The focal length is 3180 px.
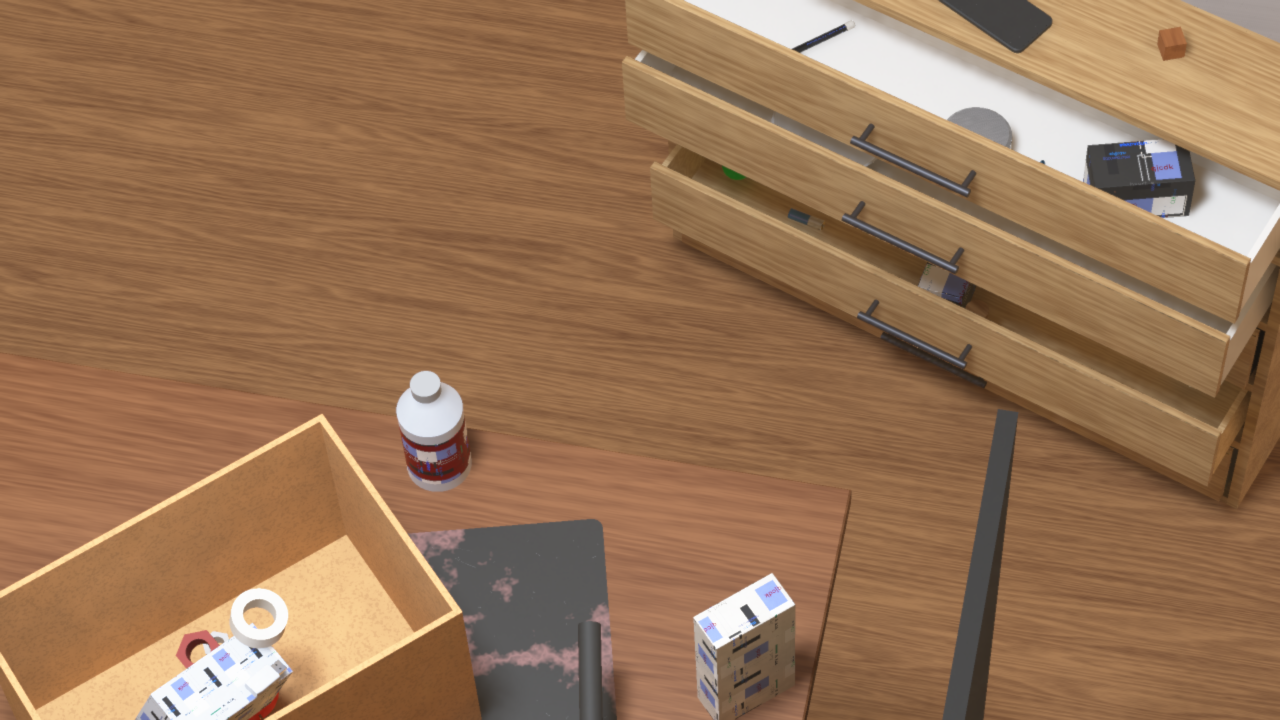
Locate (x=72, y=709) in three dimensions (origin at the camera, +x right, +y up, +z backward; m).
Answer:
(-0.558, -0.343, -3.124)

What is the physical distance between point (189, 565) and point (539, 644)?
353 millimetres

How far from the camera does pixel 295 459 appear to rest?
120.59 inches

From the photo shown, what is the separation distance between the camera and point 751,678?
3042 mm

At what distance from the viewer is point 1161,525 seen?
13.850 ft

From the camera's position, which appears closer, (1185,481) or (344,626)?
(344,626)

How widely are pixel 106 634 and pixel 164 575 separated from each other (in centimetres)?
8.5

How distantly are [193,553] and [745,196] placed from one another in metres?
1.452

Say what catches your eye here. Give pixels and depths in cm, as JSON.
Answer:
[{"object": "box", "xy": [745, 649], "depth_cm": 298.6}, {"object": "bottle", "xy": [434, 433], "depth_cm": 315.7}]

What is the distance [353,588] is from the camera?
3.186 metres

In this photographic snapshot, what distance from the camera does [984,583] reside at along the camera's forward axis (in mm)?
2963

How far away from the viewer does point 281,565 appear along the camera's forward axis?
125.66 inches

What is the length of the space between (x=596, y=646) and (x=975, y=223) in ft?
3.369

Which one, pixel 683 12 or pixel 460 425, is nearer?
pixel 460 425

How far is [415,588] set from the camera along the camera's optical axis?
303.2 centimetres

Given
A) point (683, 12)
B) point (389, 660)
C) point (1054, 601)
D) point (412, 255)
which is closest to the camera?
point (389, 660)

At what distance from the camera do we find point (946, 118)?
3888mm

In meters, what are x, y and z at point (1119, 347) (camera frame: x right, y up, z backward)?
(0.581, 0.015, -3.850)
